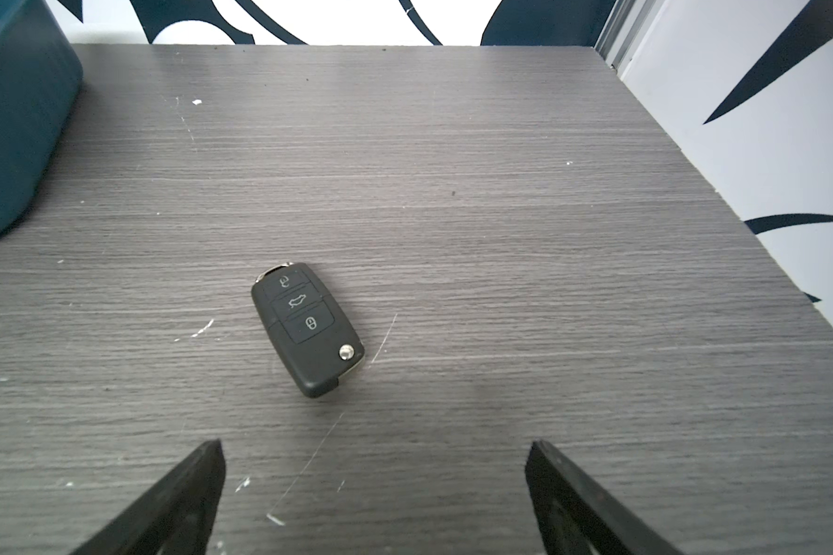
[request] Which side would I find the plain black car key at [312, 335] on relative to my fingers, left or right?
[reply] Left.
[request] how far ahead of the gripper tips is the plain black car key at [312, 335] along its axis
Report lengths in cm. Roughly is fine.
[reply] Around 6 centimetres.
